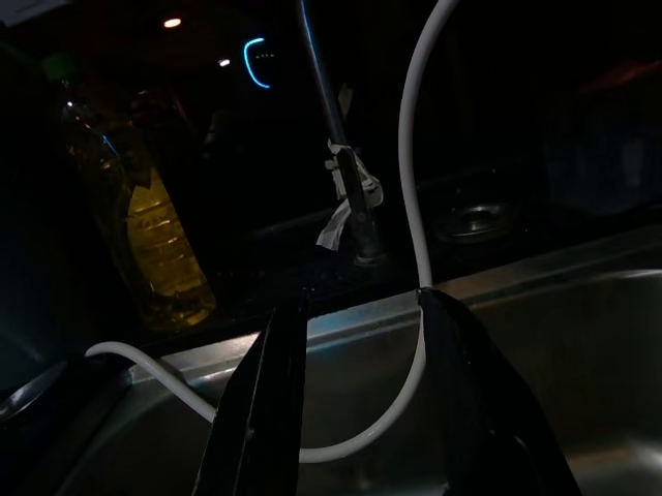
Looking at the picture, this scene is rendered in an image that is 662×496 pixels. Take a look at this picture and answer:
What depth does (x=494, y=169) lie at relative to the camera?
44.0 centimetres

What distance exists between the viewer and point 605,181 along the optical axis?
1.179ft

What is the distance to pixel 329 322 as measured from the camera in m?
0.374

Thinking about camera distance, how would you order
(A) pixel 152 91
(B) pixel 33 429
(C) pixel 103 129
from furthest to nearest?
(A) pixel 152 91
(C) pixel 103 129
(B) pixel 33 429

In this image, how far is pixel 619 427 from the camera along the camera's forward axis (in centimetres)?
36.4

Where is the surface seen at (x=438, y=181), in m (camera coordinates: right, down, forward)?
(0.114, -0.059, 0.446)

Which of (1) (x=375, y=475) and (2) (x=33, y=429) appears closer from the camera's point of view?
(2) (x=33, y=429)

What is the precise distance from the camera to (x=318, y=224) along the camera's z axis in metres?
0.451

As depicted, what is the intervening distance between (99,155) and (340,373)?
0.285 meters

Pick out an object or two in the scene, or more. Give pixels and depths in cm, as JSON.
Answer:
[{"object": "white hose", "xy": [409, 186], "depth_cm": 32.8}]

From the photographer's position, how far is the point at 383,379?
372 millimetres

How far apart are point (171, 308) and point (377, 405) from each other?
0.722 feet

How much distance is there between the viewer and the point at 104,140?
36.0cm

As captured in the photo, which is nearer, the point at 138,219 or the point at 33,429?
the point at 33,429

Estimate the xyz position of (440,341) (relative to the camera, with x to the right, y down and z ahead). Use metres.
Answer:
(0.024, 0.023, 0.092)

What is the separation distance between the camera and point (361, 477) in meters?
0.390

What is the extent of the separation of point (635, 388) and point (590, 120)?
0.227 meters
